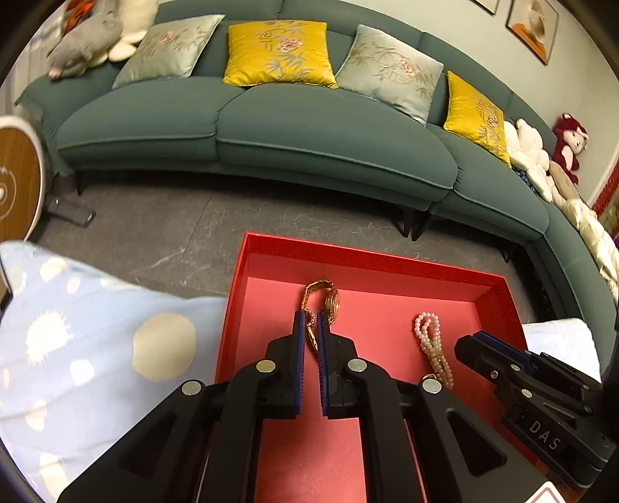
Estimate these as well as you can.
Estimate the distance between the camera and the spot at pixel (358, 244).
812 mm
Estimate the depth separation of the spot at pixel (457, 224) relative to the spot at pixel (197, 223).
331 mm
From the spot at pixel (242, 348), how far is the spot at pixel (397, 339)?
118 mm
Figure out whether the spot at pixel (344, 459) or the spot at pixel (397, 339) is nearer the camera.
the spot at pixel (344, 459)
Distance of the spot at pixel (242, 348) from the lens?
148 mm
